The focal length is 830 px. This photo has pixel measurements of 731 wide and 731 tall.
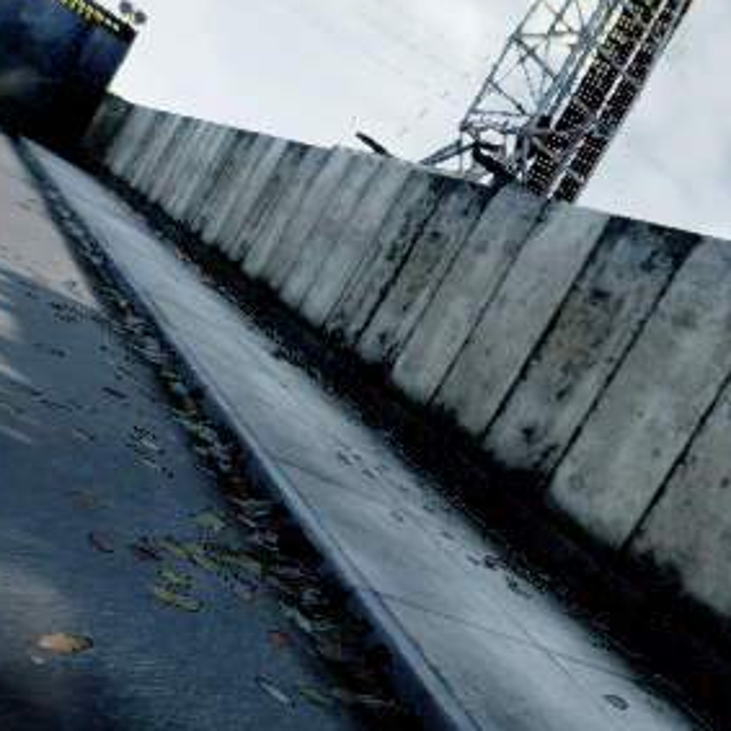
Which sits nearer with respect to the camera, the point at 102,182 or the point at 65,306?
the point at 65,306

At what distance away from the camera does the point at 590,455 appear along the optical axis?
7.38 metres

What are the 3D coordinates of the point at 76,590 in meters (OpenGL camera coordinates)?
(-1.07, -0.86, -3.21)

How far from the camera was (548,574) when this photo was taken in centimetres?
700

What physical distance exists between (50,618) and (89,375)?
358cm

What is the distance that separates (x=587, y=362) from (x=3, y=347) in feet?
16.5

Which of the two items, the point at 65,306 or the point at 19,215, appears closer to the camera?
the point at 65,306

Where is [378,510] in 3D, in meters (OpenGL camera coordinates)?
(0.12, -1.11, -6.19)

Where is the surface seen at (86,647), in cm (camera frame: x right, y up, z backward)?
(-93, -97, -287)

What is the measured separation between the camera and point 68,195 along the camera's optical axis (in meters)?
19.0

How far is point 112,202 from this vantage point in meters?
25.8

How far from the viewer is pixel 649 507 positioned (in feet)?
21.6

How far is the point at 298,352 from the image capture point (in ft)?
43.3

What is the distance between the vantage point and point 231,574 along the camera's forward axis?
4.11 metres

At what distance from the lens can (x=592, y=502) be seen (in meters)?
7.11

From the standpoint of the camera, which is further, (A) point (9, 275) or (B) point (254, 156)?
(B) point (254, 156)

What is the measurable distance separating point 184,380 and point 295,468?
200 cm

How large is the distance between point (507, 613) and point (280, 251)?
1154 centimetres

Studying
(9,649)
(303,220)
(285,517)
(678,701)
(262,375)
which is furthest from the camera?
(303,220)

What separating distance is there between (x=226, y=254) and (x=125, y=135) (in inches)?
752

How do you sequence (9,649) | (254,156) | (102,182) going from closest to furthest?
1. (9,649)
2. (254,156)
3. (102,182)

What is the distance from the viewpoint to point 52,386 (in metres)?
5.59

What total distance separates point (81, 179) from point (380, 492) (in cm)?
2449
